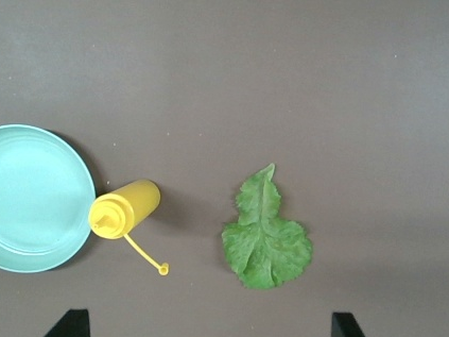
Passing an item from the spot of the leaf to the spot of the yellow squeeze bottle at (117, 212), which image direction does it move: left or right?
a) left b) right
a
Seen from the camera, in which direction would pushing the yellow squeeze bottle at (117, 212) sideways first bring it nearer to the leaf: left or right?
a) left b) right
b
